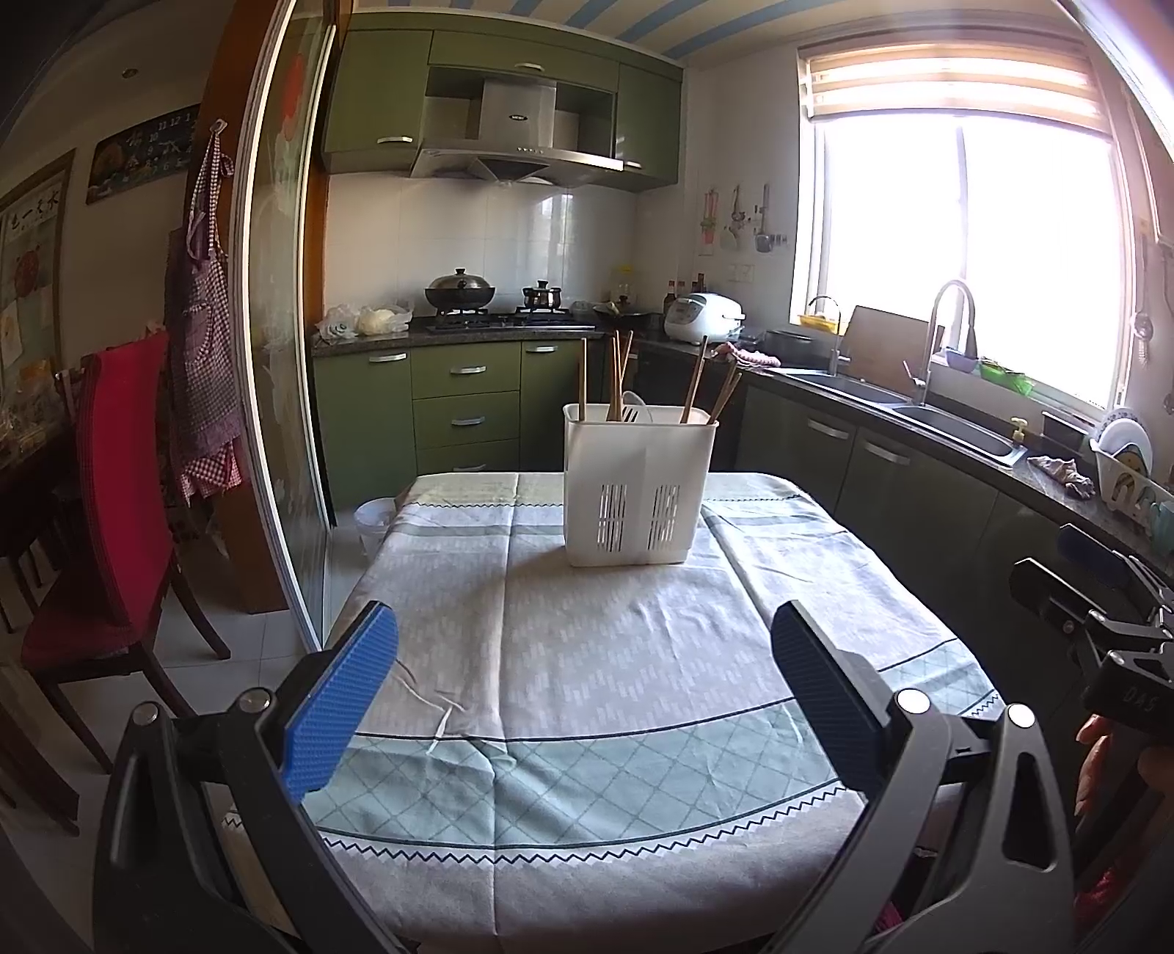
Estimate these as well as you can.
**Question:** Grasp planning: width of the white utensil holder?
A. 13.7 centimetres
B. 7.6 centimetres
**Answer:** A. 13.7 centimetres

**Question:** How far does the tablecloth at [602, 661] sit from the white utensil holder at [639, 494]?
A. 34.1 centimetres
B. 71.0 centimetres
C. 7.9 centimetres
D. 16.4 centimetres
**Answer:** D. 16.4 centimetres

